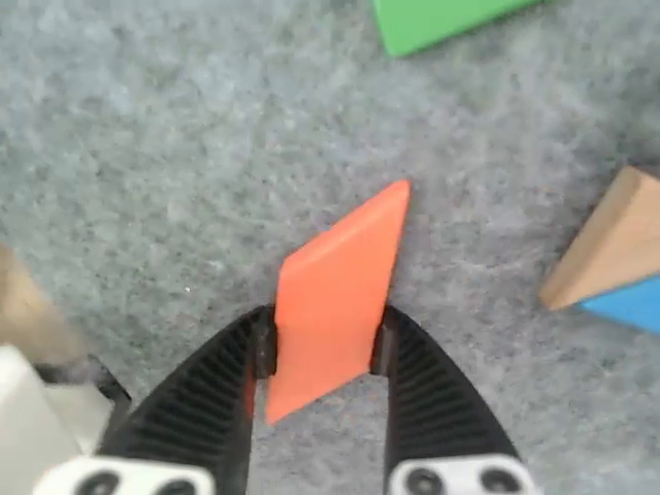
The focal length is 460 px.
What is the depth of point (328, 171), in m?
0.103
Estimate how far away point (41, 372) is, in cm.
12.7
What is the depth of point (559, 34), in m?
0.089
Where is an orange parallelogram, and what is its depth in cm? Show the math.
Pixel: (335, 294)
Edges: (277, 288), (383, 312)
Size in pixels = sqrt((383 - 277)**2 + (312 - 288)**2) = 109 px
Actual size ~ 2.6 cm
Distance from the camera = focal length * actual size / size in pixels = 460 * 2.6 / 109 = 11.0 cm
